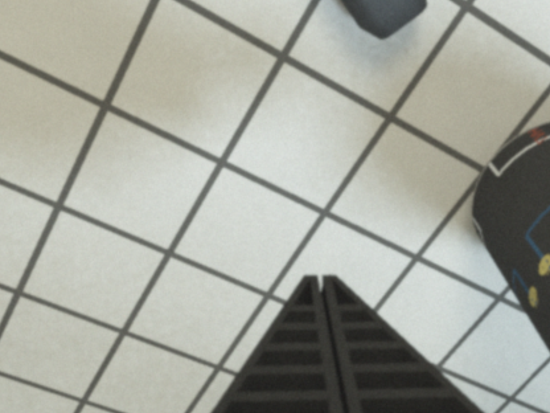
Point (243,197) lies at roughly 201 millimeters from the camera.
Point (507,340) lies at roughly 236 millimeters from the camera.
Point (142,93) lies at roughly 184 millimeters from the camera.
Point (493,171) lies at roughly 190 millimeters from the camera.
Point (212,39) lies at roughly 177 millimeters from the camera.
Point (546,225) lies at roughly 159 millimeters from the camera.
